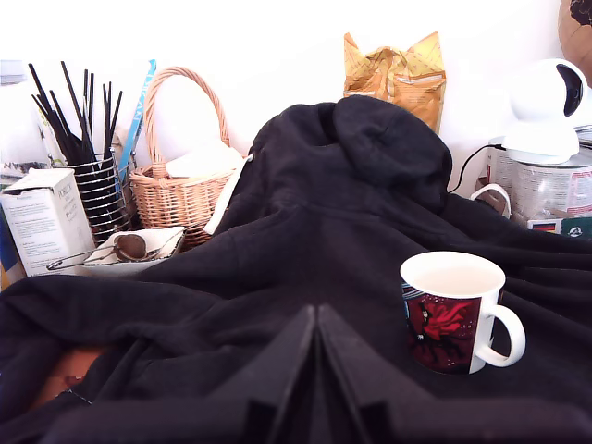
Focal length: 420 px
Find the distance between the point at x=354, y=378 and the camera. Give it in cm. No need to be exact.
9
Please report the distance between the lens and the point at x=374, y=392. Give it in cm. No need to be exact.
8
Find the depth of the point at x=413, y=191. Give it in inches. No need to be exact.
23
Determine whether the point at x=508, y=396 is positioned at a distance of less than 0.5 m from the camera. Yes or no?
Yes.
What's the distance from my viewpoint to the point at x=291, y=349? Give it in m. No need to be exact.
0.10
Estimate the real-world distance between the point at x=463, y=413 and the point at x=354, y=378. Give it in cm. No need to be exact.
3
